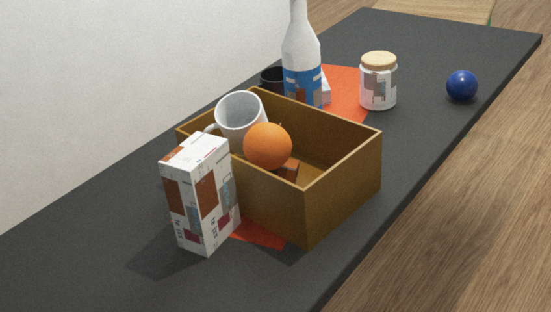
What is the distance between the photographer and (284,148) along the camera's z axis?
88.3 cm

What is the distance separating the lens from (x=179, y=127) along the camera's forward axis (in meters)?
0.973

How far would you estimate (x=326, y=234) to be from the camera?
0.882 metres

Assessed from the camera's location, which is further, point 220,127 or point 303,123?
point 303,123

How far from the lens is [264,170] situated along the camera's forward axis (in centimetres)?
84.2

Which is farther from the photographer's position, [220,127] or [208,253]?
[220,127]

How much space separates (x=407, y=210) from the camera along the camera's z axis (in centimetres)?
183.6

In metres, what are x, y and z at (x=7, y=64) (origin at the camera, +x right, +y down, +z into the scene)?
(-0.543, -0.186, 1.114)

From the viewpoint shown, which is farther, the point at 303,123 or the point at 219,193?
the point at 303,123

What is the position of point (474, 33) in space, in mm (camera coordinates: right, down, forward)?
(542, -335, 1502)

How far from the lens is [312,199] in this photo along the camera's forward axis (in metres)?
0.816

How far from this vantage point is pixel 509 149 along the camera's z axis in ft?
6.798

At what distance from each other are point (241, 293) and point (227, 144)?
0.222m

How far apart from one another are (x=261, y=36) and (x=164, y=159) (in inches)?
40.44

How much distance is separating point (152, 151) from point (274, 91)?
0.292 meters

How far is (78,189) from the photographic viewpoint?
3.451ft

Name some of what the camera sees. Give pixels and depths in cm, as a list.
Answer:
- jar (378, 80): 115.0 cm
- ball (462, 85): 116.1 cm
- box (201, 192): 80.7 cm
- mug (236, 116): 102.1 cm

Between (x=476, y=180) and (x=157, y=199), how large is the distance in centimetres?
131.3
